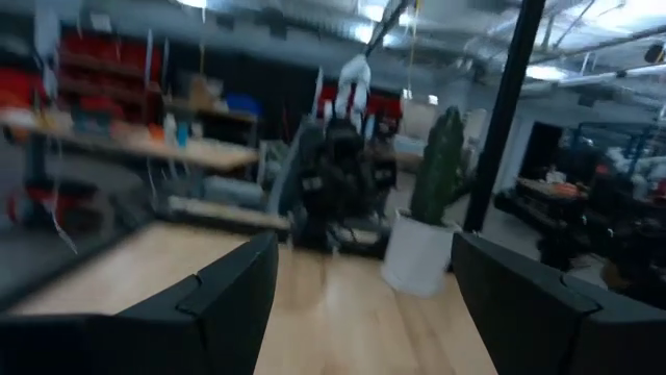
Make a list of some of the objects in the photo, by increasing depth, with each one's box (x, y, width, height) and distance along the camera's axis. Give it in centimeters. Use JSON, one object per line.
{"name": "wooden workbench", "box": [10, 224, 486, 151], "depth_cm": 53.9}
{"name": "white plant pot", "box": [381, 211, 80, 87], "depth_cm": 65.6}
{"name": "green cactus", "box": [410, 106, 54, 120], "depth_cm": 66.8}
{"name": "black metal pole", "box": [463, 0, 82, 232], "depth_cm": 69.9}
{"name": "wooden workbench", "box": [0, 110, 258, 61], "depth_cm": 224.3}
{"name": "blue bottle", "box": [177, 122, 12, 26], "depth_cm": 233.9}
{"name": "red stool", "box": [7, 179, 91, 45], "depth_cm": 259.7}
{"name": "red storage shelf", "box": [58, 34, 103, 90], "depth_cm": 461.4}
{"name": "blue bin", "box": [225, 94, 36, 23], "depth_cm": 496.7}

